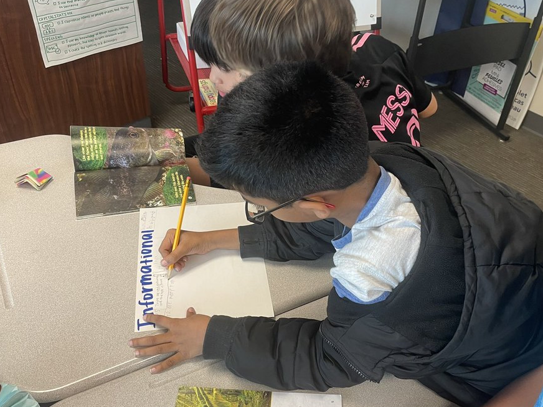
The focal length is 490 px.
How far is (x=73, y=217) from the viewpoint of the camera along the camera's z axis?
1.03 m

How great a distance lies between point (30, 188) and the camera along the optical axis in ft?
3.60

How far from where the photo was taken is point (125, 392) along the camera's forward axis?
0.75 meters

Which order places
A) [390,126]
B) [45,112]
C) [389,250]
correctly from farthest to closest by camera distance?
1. [45,112]
2. [390,126]
3. [389,250]

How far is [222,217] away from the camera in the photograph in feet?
3.54

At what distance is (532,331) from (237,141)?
570 mm

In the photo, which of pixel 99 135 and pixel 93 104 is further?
pixel 93 104

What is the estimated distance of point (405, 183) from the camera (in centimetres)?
76

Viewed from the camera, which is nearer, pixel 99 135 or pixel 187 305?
pixel 187 305

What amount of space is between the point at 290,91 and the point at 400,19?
2435 mm

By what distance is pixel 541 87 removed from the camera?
97.8 inches

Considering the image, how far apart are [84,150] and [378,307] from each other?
783 millimetres

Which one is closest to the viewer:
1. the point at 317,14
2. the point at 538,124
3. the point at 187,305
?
the point at 187,305

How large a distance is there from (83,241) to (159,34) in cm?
256

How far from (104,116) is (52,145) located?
1.03 meters

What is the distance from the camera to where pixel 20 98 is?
6.23ft

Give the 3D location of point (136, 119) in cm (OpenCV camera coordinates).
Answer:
(-62, -39, 232)

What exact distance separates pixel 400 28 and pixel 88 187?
7.72 feet

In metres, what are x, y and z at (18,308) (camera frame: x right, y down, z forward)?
(-0.43, 0.18, 0.86)

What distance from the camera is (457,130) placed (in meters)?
2.60

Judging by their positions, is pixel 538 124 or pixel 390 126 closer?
pixel 390 126

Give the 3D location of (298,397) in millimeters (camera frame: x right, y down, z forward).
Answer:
(42, 302, 752)

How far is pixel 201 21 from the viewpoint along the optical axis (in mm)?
1143
